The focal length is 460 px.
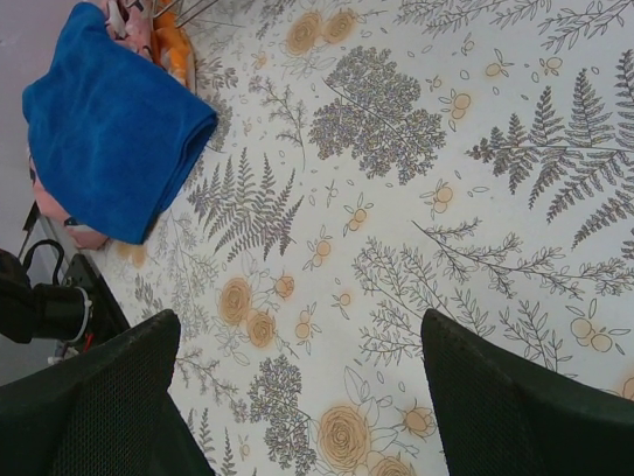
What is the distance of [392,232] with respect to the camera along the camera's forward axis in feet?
0.98

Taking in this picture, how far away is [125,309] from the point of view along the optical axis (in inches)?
19.26

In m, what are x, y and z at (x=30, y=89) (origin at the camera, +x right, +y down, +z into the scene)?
(-0.351, -0.183, 0.556)

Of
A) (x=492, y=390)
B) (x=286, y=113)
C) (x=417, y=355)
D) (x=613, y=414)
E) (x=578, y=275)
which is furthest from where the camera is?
(x=286, y=113)

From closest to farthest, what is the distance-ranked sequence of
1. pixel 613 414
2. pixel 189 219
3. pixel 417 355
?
pixel 613 414
pixel 417 355
pixel 189 219

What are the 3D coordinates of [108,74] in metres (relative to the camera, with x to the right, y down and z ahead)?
(-0.211, -0.165, 0.460)

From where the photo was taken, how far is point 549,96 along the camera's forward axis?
25.6 centimetres

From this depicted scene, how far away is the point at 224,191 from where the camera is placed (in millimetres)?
423

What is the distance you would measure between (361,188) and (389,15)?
0.435 feet

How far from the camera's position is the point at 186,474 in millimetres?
367

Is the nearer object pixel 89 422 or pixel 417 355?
pixel 89 422

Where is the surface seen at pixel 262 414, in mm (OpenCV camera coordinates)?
(-41, 131, 332)

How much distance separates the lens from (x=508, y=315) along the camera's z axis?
0.790ft

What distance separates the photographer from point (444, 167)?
28.6cm

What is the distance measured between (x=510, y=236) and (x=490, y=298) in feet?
0.12

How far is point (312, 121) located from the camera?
37.0 cm

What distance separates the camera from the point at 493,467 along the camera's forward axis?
0.297 feet

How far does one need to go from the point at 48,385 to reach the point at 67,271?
0.58 metres

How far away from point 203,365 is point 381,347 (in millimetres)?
176

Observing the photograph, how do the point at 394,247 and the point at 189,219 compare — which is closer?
the point at 394,247

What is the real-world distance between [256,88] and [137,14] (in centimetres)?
20.6

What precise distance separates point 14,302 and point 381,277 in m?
0.38

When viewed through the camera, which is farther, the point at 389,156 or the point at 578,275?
the point at 389,156
